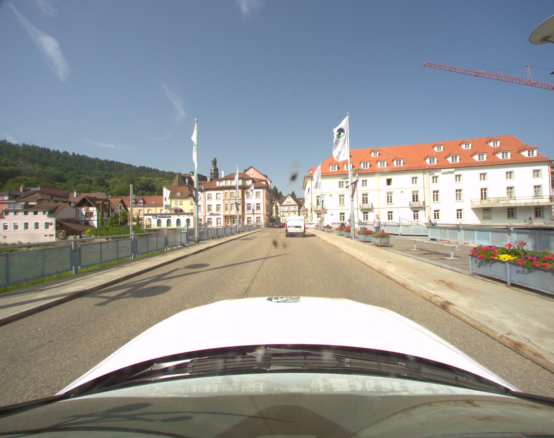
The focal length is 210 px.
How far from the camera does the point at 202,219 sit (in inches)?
2150

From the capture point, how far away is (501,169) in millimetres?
36370

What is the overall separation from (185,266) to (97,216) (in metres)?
71.2

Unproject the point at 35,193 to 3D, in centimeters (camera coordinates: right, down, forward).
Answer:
(-6932, -683, 5855)

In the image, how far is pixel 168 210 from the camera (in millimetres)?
69445

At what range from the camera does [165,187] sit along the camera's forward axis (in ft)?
230

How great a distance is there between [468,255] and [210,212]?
54.5m

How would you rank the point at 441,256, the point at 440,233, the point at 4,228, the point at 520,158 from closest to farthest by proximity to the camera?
the point at 441,256 < the point at 440,233 < the point at 520,158 < the point at 4,228

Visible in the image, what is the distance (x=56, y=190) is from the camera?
211ft

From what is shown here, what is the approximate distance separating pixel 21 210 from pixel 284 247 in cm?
7574

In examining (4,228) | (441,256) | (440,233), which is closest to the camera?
(441,256)

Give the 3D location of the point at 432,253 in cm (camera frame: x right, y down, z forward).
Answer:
(581, 134, 794)

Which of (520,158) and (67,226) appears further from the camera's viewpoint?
(67,226)

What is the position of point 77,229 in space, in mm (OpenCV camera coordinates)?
(-52217, 2871, 53240)

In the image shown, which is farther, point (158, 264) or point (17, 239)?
point (17, 239)

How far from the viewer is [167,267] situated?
7119 millimetres

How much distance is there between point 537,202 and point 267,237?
146ft

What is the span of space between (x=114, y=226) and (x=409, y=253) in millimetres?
66135

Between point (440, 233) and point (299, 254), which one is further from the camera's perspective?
point (440, 233)

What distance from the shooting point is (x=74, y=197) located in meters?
66.4

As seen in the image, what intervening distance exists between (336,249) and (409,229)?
828 cm

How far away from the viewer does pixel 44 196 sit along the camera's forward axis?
2317 inches

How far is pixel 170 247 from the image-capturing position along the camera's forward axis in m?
11.0
